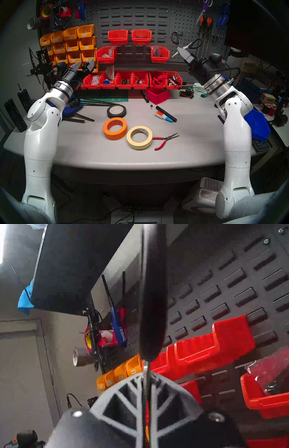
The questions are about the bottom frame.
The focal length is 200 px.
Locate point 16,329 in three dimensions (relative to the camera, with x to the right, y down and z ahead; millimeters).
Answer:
(-1617, -75, 2333)

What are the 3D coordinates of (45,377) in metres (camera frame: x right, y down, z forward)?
(-1.216, 0.522, 2.335)

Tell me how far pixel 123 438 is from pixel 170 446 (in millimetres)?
18

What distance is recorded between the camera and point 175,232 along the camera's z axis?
0.682m

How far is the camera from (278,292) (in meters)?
0.361

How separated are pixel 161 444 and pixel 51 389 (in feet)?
8.544

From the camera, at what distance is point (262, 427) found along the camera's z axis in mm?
418

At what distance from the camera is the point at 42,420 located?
2.148 meters

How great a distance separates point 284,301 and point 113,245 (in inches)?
24.63

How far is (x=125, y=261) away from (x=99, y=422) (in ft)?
3.179

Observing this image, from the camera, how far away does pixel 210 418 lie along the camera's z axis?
0.246ft

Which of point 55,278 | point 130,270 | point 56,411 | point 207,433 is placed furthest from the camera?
point 56,411

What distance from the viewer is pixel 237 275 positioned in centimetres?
42.2

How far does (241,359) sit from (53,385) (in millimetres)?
2431

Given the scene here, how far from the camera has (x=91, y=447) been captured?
0.210 feet

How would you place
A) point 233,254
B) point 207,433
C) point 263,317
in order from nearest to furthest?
point 207,433 → point 263,317 → point 233,254

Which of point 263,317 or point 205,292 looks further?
point 205,292

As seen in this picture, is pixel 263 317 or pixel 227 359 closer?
pixel 227 359

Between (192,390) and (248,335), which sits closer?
(248,335)

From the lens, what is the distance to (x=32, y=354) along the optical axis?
2345mm

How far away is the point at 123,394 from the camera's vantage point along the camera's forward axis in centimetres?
10.1

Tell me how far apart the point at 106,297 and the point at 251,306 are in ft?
2.863

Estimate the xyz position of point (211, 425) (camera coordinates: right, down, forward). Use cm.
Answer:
(2.5, 3.3, 7.1)
